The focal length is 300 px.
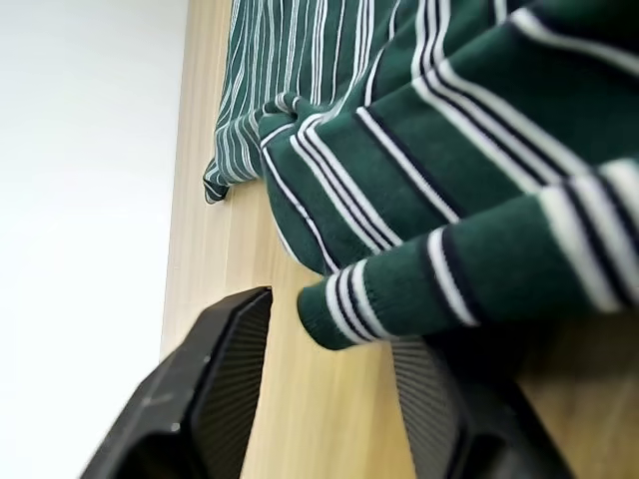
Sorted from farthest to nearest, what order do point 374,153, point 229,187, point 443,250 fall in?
1. point 229,187
2. point 374,153
3. point 443,250

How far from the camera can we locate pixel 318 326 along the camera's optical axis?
3.05 inches

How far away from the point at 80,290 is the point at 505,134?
698 mm

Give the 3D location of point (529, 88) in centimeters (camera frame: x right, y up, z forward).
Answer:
(4.1, 3.4, 6.0)

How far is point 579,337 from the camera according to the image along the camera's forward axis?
69mm

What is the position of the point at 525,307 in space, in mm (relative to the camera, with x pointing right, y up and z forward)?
(36, -9, 54)

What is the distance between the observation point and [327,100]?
13.4 centimetres

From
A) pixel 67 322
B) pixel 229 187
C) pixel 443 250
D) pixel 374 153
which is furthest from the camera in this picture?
pixel 67 322

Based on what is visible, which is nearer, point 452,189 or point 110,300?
point 452,189

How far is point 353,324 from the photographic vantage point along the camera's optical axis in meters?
0.071

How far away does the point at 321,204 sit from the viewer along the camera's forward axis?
0.103 meters

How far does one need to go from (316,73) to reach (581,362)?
0.148 m

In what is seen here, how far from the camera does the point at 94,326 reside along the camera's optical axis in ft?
1.882

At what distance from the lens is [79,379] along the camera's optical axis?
565 millimetres

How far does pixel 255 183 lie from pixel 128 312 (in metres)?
0.525

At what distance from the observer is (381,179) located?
85 mm

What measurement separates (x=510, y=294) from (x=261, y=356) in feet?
0.216

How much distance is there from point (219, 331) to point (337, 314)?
1.08 inches

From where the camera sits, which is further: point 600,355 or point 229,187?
point 229,187

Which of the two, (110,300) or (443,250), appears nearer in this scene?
(443,250)

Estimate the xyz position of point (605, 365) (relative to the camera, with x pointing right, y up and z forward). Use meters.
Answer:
(0.061, -0.023, 0.065)

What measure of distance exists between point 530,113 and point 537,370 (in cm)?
6.0

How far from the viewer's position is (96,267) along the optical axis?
1.871ft
